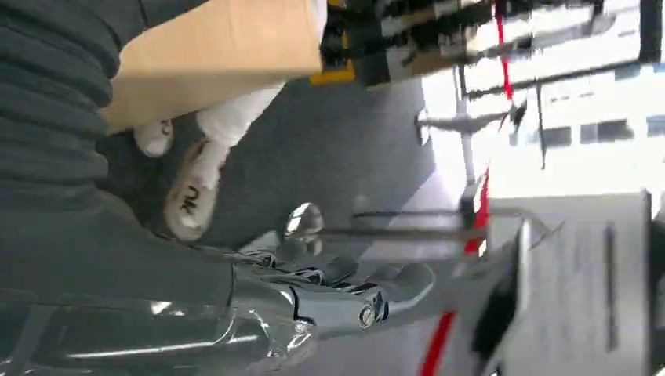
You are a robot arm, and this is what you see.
Prompt: Which of these is closer to the viewer: the point at x=323, y=165 or the point at x=372, y=124?
Response: Of the point at x=323, y=165 and the point at x=372, y=124, nearest the camera position is the point at x=323, y=165.

Prompt: Taking the point at x=382, y=30 as the reference, how far behind it is the point at x=609, y=206 in depth?
Response: Taking the point at x=382, y=30 as the reference, the point at x=609, y=206 is farther away by 8.2 feet.

Prompt: What's the depth of the point at x=575, y=216 in this frame?
Response: Relative to the camera, the point at x=575, y=216 sits at a depth of 15.5 feet.

Prompt: Which lies at a shorter distance from the camera: the point at x=397, y=198 or the point at x=345, y=163?
Response: Weighing the point at x=397, y=198 against the point at x=345, y=163 for camera distance, the nearer is the point at x=345, y=163.

Prompt: Determine the distance from the point at x=345, y=163 to the point at x=575, y=216.
Response: The straight-line distance between the point at x=345, y=163 and the point at x=575, y=216 is 13.5 feet.

